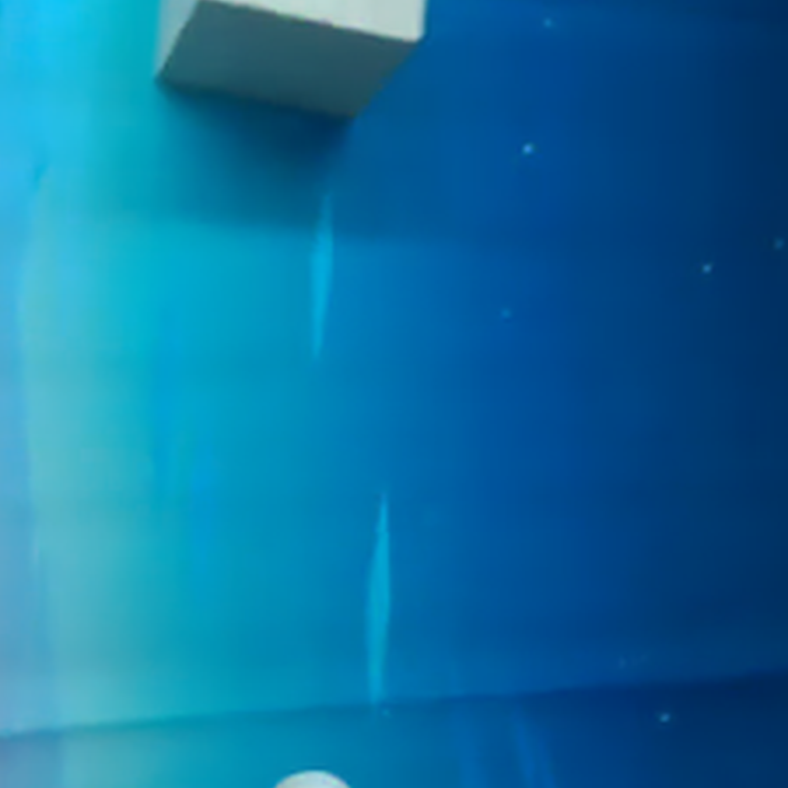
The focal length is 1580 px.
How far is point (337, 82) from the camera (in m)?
0.44
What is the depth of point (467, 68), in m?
0.48
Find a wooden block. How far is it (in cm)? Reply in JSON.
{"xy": [299, 40], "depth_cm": 41.6}
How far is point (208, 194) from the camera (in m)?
0.45
